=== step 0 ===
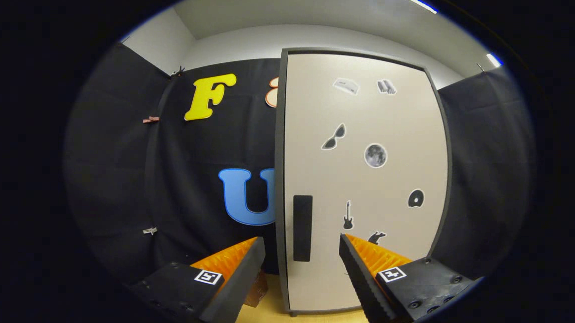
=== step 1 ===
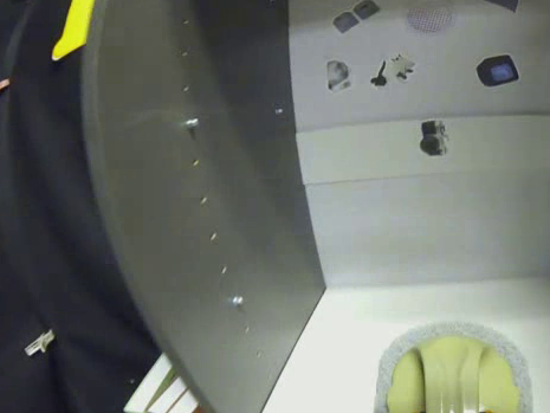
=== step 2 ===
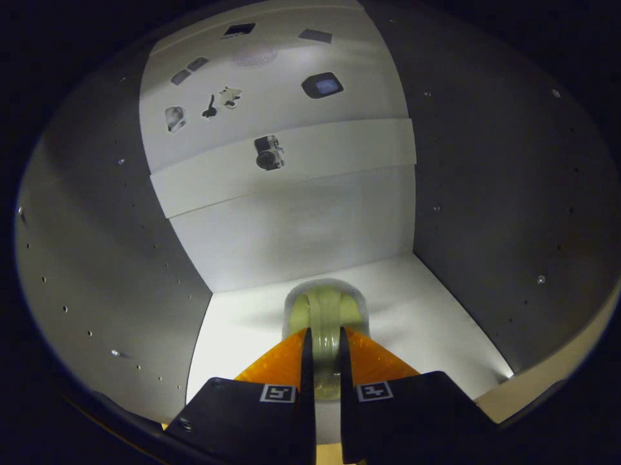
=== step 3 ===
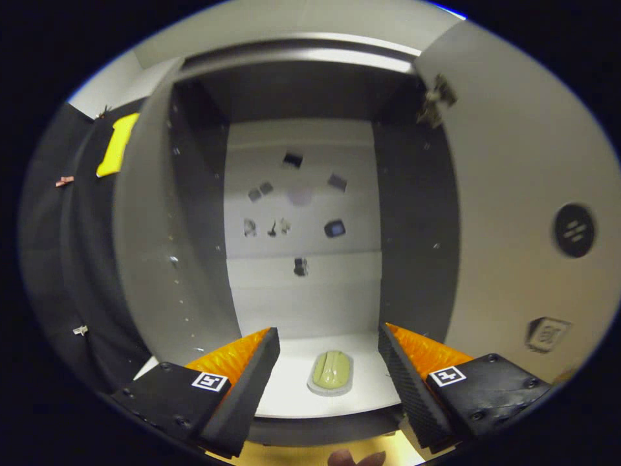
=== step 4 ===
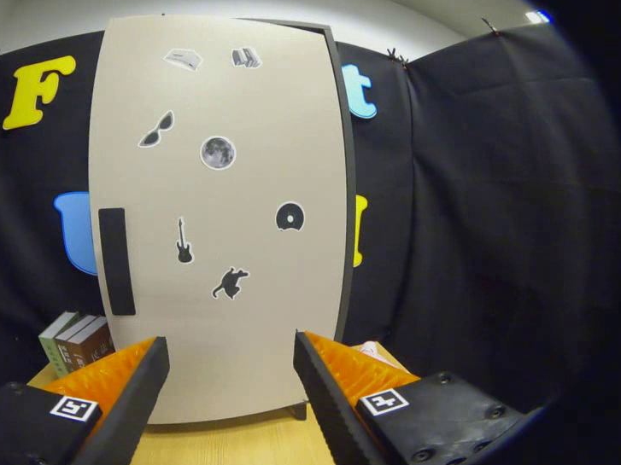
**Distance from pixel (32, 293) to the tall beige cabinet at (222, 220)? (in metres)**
approx. 0.778 meters

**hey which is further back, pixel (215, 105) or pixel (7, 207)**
pixel (7, 207)

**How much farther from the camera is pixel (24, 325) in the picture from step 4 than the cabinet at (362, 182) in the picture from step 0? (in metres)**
0.262 meters

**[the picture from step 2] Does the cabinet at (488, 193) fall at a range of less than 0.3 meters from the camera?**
yes

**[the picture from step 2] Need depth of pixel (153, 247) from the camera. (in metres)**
approx. 0.198 meters

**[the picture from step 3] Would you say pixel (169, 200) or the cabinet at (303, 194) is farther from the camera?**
the cabinet at (303, 194)

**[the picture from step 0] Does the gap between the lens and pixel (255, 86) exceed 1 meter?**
no

